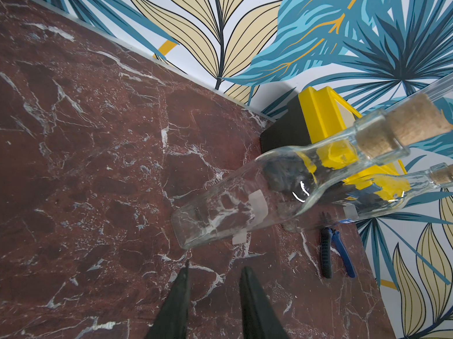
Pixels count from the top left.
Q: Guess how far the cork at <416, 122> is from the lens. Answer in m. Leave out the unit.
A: 0.100
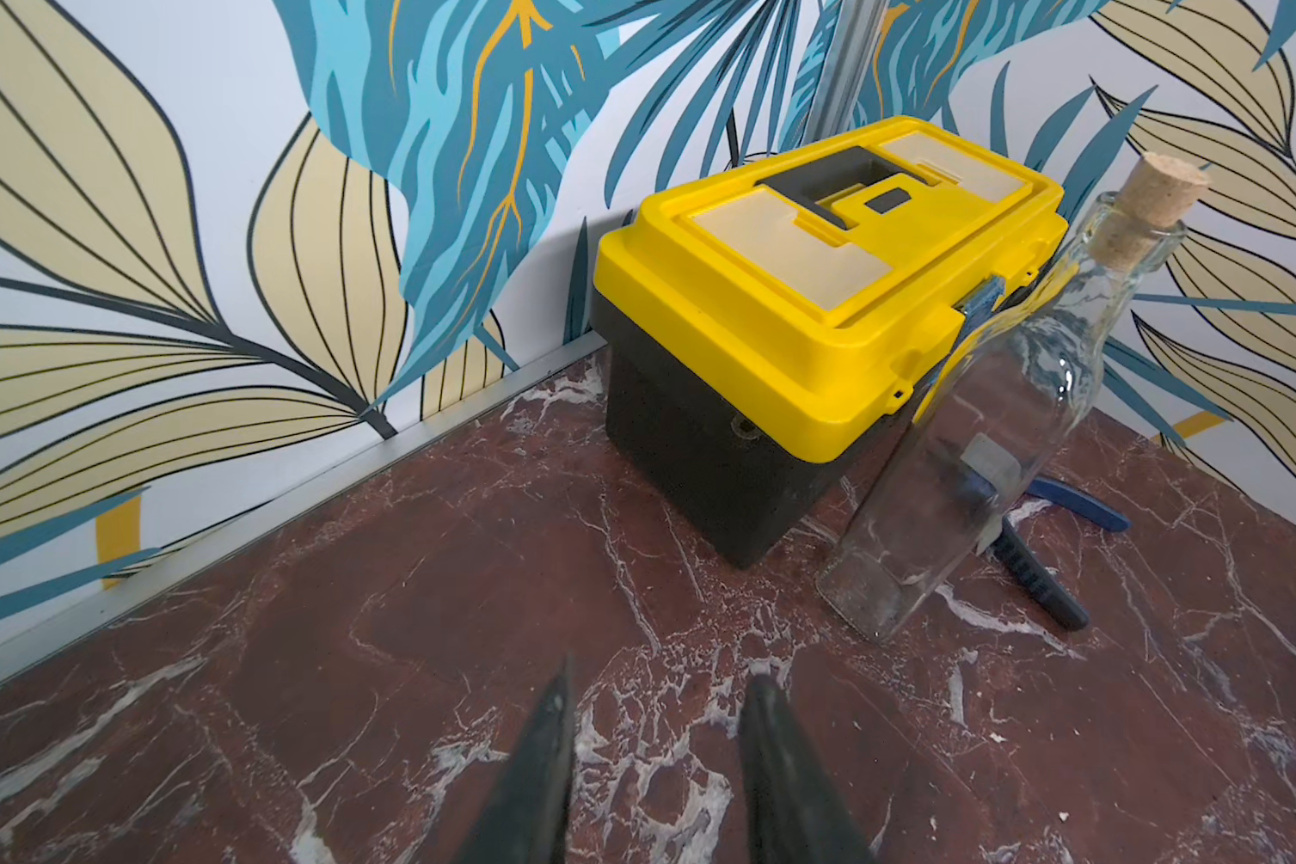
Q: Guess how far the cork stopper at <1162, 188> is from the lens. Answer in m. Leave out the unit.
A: 0.198
